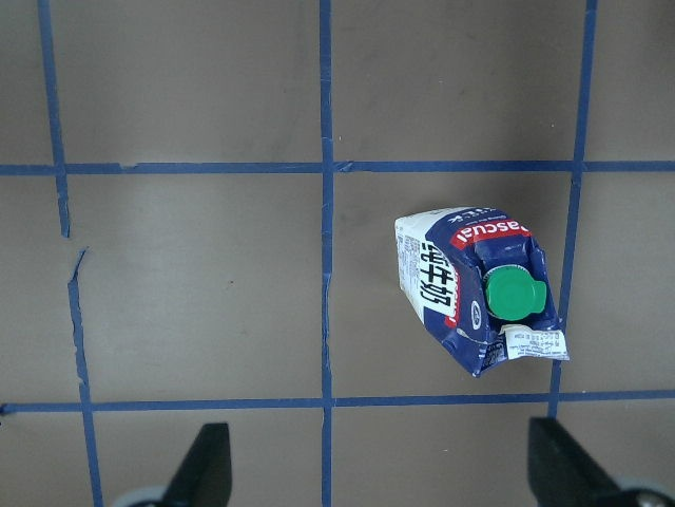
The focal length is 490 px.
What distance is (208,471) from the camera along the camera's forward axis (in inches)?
4.77

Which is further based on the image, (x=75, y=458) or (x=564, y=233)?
(x=75, y=458)

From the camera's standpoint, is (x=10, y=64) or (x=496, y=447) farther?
(x=496, y=447)

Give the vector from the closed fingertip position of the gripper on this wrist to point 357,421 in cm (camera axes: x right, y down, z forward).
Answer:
(0.6, 11.9, 35.5)

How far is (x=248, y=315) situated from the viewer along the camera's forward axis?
48.6 cm

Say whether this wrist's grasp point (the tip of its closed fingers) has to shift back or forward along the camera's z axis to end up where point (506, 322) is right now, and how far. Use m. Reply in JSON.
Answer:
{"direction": "forward", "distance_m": 0.139}

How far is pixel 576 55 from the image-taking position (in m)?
0.45

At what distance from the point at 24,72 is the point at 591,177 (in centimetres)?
52.8

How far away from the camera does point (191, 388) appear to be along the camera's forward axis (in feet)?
1.64

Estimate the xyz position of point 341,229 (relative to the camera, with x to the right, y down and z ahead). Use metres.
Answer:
(0.001, -0.023, 0.471)

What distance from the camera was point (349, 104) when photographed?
1.466ft

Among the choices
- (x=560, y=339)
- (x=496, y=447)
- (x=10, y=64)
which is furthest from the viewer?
(x=496, y=447)

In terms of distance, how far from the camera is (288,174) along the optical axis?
1.503 feet

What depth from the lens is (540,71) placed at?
0.45 metres

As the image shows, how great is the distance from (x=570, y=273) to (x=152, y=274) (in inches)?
16.16

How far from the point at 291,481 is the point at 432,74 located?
43.6 cm

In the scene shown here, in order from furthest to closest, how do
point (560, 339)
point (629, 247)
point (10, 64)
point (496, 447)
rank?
point (496, 447), point (629, 247), point (10, 64), point (560, 339)

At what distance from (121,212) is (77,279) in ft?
0.26

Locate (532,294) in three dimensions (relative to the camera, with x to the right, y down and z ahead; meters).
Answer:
(0.113, 0.024, 0.289)

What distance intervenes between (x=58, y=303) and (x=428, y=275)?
359 millimetres

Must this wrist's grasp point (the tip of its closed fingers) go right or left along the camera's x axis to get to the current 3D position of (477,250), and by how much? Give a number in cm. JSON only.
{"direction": "right", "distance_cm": 7.3}

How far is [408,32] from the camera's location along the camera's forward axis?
17.14 inches

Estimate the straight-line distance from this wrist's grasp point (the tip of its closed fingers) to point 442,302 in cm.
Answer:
20.3

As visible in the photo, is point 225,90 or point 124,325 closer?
point 225,90

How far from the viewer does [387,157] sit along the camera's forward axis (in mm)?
458

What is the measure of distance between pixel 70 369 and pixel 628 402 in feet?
1.91

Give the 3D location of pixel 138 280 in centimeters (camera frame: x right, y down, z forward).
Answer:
(-19.4, 2.6, 47.5)
